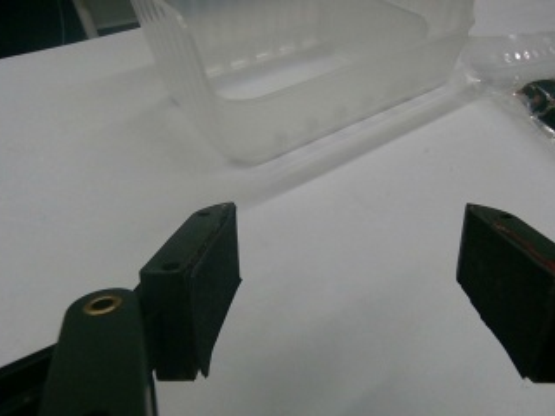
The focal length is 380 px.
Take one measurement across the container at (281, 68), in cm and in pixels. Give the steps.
True size ≈ 22.3 cm
Edge pixels: (165, 81), (446, 81)
Size in pixels = 446 - 165 = 281 px
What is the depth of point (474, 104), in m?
0.304
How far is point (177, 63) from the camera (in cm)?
22.5
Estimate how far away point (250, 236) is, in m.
0.209
